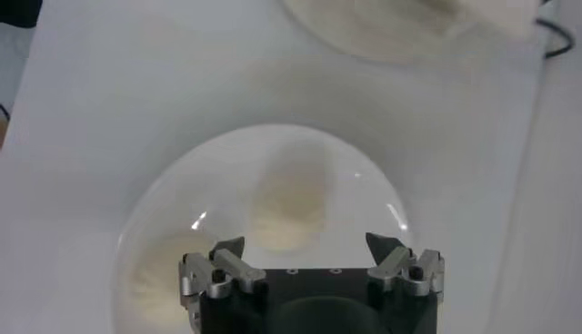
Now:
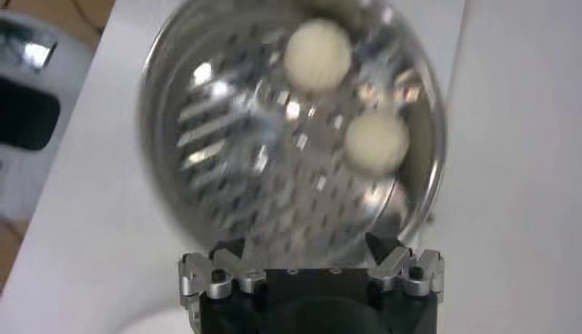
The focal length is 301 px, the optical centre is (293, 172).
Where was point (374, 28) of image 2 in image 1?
out of view
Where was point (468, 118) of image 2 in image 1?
out of view
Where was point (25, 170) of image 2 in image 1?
[17, 54]
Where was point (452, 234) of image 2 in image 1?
out of view
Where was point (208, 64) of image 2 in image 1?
out of view
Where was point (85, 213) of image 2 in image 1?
out of view
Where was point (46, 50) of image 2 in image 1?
out of view
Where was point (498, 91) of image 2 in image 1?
out of view
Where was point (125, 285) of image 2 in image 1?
[190, 105]
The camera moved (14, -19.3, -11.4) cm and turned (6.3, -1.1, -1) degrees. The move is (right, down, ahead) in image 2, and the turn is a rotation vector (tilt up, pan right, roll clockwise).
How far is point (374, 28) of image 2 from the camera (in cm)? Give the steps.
In image 1: out of view, so can't triangulate
Depth by eye ~ 32.7 cm
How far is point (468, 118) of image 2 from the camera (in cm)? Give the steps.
In image 1: out of view, so can't triangulate
Depth by eye ~ 54.8 cm
